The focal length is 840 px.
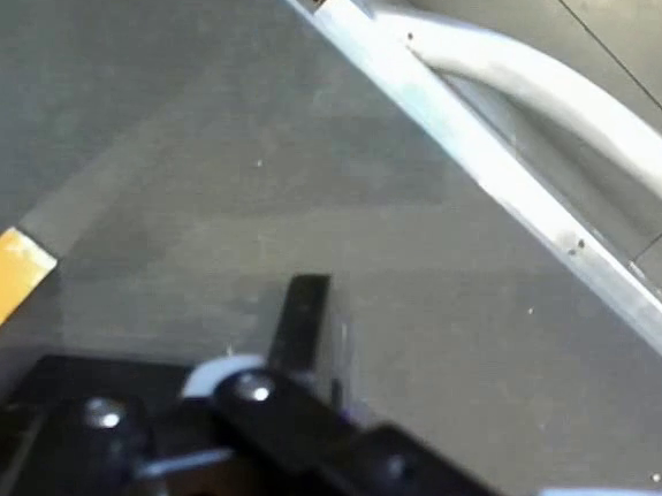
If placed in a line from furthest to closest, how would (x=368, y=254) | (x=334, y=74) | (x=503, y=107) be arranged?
(x=503, y=107), (x=368, y=254), (x=334, y=74)

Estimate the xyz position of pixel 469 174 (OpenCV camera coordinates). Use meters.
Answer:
(0.047, -0.025, 0.283)

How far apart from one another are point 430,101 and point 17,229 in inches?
5.84

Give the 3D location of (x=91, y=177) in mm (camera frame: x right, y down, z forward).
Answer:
(-80, -24, 293)

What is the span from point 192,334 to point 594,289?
0.478 feet

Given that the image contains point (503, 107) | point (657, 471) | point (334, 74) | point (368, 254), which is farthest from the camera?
point (503, 107)

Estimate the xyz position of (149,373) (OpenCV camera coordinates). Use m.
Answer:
(-0.065, 0.045, 0.312)

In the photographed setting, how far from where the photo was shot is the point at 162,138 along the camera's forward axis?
0.285 meters

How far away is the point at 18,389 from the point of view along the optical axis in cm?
30.0

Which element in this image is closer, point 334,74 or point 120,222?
point 334,74

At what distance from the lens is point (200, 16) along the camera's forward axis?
269 millimetres

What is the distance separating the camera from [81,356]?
12.59 inches

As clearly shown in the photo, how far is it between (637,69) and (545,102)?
80.6cm

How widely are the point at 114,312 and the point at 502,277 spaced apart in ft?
0.458

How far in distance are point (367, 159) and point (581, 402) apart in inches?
4.89

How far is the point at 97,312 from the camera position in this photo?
1.027 feet

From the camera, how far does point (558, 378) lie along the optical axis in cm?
31.0

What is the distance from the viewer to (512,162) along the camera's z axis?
28.6 centimetres

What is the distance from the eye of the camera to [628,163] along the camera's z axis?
14.27 inches

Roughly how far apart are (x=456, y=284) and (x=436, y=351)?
28mm

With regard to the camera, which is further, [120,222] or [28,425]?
[120,222]

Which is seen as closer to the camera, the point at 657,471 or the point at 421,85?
the point at 421,85

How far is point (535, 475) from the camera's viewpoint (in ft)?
1.074
